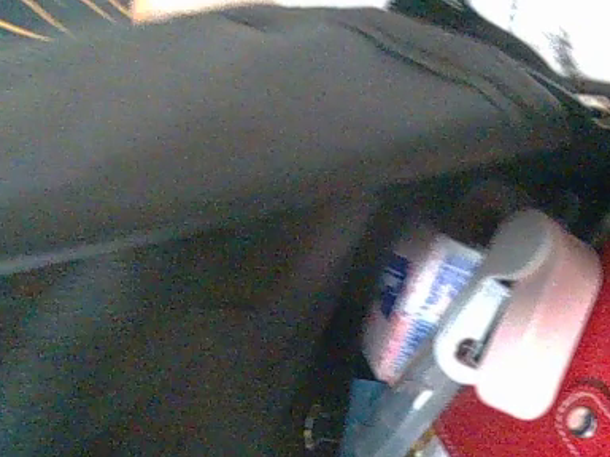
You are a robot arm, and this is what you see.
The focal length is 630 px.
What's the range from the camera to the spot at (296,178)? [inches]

3.5 in

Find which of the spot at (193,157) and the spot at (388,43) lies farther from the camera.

The spot at (388,43)

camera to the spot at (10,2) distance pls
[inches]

22.1 in

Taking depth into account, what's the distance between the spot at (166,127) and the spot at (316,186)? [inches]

0.9 in

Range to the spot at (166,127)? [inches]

3.5 in

